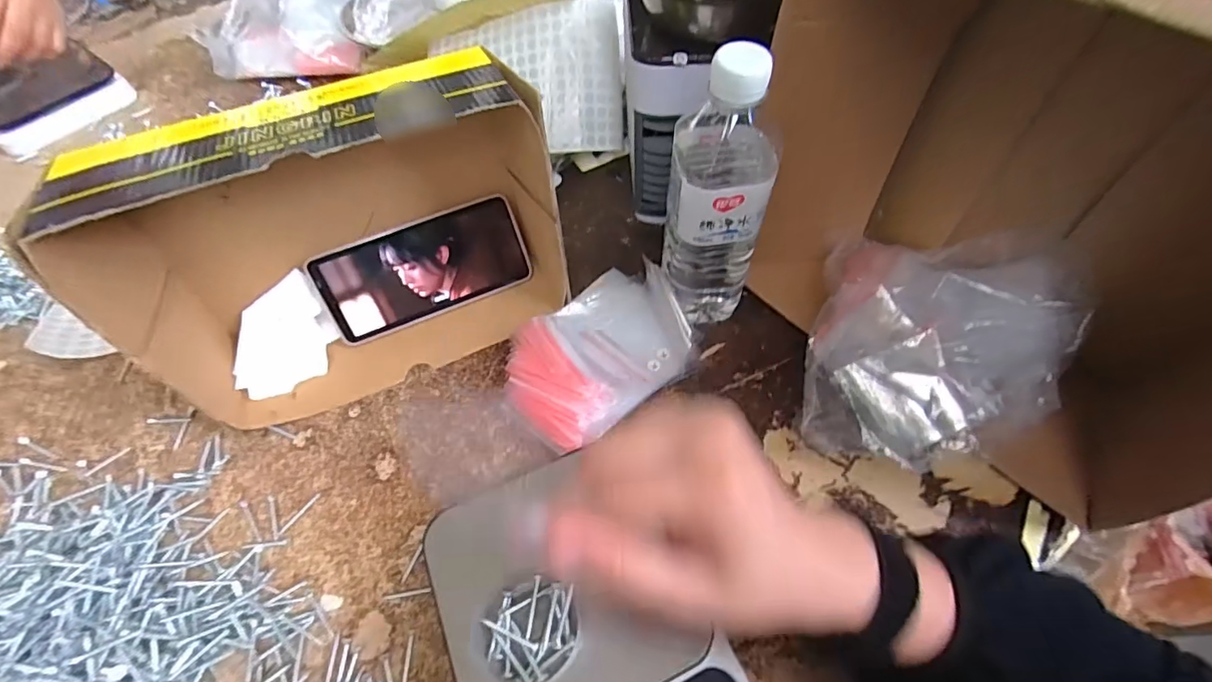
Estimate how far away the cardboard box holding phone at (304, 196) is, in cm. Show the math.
Opposite edges: (24, 266), (546, 133)
Actual size across the view ≈ 38.3 cm
Size in the image = √((546 - 24)² + (266 - 133)²) = 539 px
Focal length ≈ 530 px
Depth = focal length · actual size / size in the image = 530 · 38.3 / 539 = 37.7 cm
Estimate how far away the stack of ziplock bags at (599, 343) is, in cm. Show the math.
Opposite edges: (516, 411), (676, 298)
Actual size across the view ≈ 15.2 cm
Size in the image = √((676 - 516)² + (411 - 298)²) = 196 px
Depth = focal length · actual size / size in the image = 530 · 15.2 / 196 = 41.1 cm
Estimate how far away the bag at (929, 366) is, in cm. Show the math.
Opposite edges: (808, 346), (1080, 344)
Actual size across the view ≈ 19.8 cm
Size in the image = √((1080 - 808)² + (346 - 344)²) = 272 px
Depth = focal length · actual size / size in the image = 530 · 19.8 / 272 = 38.6 cm
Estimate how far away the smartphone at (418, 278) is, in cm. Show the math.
Opposite edges: (325, 304), (519, 230)
Actual size across the view ≈ 17.1 cm
Size in the image = √((519 - 325)² + (304 - 230)²) = 208 px
Depth = focal length · actual size / size in the image = 530 · 17.1 / 208 = 43.6 cm
